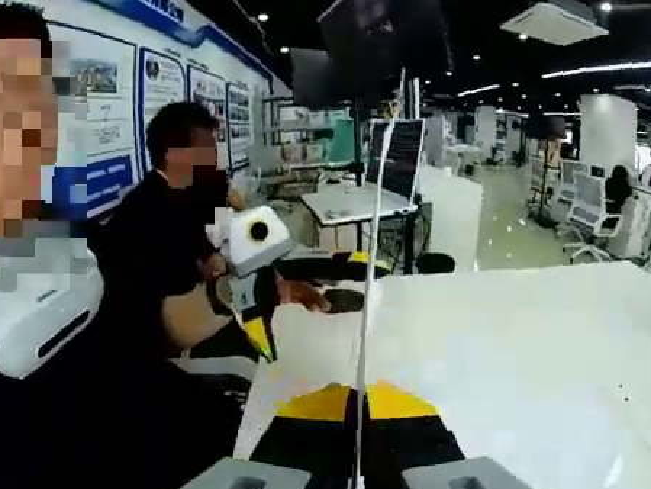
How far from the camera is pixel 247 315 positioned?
296 millimetres

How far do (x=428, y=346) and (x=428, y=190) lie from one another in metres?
1.757

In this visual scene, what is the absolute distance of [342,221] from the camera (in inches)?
29.63

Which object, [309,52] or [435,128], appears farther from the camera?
[435,128]

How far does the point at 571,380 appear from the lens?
0.336 m

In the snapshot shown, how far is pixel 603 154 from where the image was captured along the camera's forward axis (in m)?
3.412

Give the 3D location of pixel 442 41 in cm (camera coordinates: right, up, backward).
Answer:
(24.7, 45.2, -52.9)

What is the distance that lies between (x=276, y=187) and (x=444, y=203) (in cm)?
311.3

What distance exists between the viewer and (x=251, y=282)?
327mm

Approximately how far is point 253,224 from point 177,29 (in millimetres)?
2627

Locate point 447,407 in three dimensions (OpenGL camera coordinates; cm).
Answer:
(16.3, -22.6, -35.4)

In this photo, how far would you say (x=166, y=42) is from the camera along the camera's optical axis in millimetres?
1781

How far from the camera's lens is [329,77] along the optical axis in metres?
1.501

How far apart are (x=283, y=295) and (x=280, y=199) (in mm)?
4501

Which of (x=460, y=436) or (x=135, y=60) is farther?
(x=135, y=60)

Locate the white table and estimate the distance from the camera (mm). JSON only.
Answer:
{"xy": [542, 346], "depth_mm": 430}

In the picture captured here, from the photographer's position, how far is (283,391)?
413 mm

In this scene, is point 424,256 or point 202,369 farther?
point 424,256
